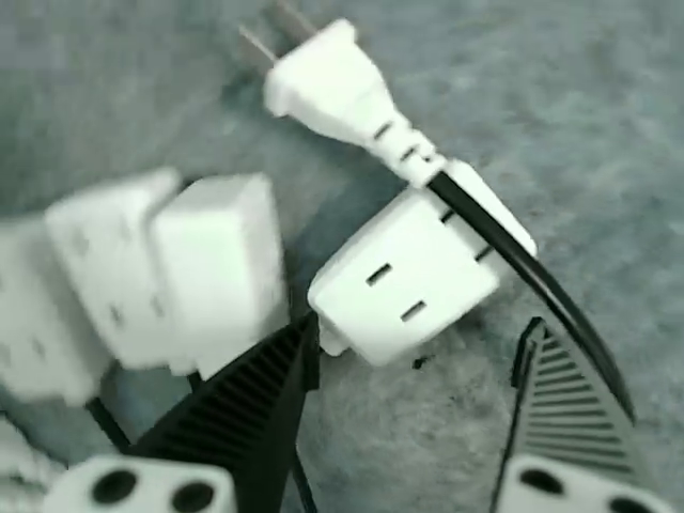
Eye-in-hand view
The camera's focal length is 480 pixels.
Prompt: Length of the straight line joining the white outlet socket at pixel (412,278) and the spot at (610,307)? Give it in centimetres.
Response: 5.6 cm

Prompt: what's the real distance the spot at (93,337) to the white two-prong plug at pixel (321,80)
Give it in centimetres.
Response: 9.4 cm

Prompt: Kindly provide the distance between the spot at (64,155) and the spot at (528,424). Give it in centimetres.
Response: 12.6 cm

